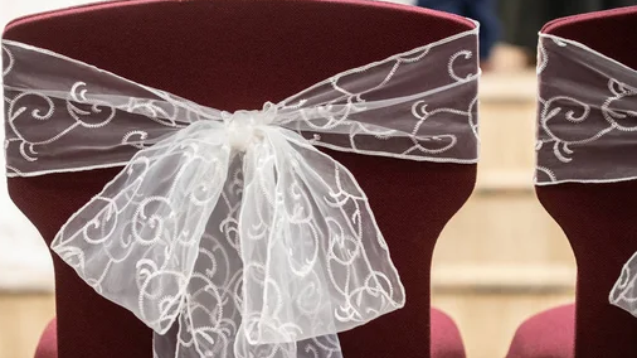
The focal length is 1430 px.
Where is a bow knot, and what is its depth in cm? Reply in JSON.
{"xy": [248, 126], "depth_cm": 137.3}
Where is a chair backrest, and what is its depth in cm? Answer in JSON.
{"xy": [232, 81], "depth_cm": 137.0}
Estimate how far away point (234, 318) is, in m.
1.419
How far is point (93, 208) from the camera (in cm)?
138.4
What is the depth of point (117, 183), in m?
1.384
